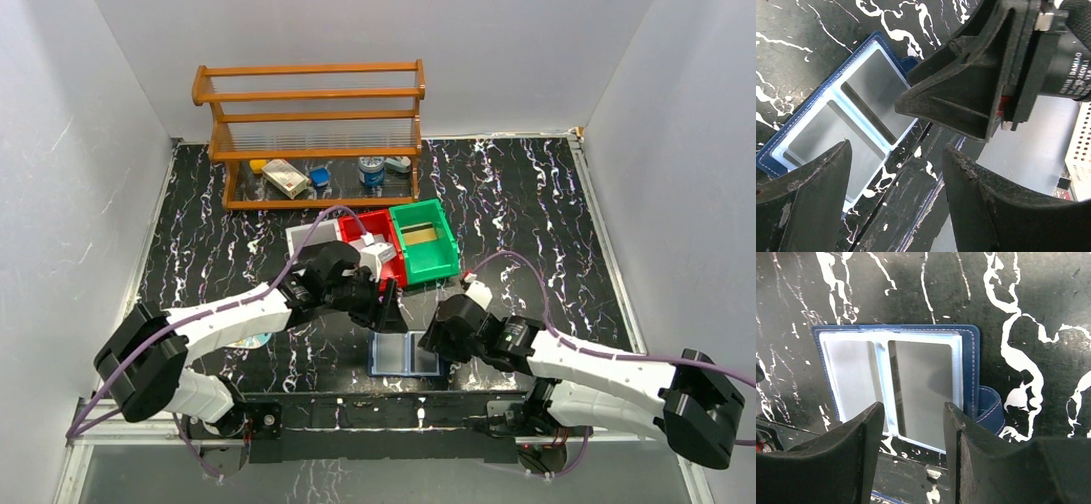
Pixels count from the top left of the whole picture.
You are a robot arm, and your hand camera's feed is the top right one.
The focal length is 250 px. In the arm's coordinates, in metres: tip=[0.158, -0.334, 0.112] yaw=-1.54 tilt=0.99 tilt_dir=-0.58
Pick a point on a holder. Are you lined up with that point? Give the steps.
Holder: pixel (863, 118)
Spot straight below the gripper: (830, 128)
Offset right in the picture ≈ 0.032 m
Offset up in the picture ≈ 0.006 m
Picture right, in the arm's axes = (cos(yaw), sin(yaw)) = (cos(-1.54), sin(-1.54)) = (0.031, -1.000)
Picture up, in the arm's axes = (-sin(yaw), cos(yaw)) = (1.000, 0.031)
Move = offset right × picture right + offset up × picture up = 0.032 × (0.031, -1.000) + 0.006 × (1.000, 0.031) = (0.007, -0.032) m
New position = tip + move = (0.158, -0.334) + (0.007, -0.032) = (0.165, -0.366) m
Distance to move = √(0.007² + (-0.032)²) = 0.033 m
Lined up (within 0.02 m)? 0.033 ≥ 0.02, so no
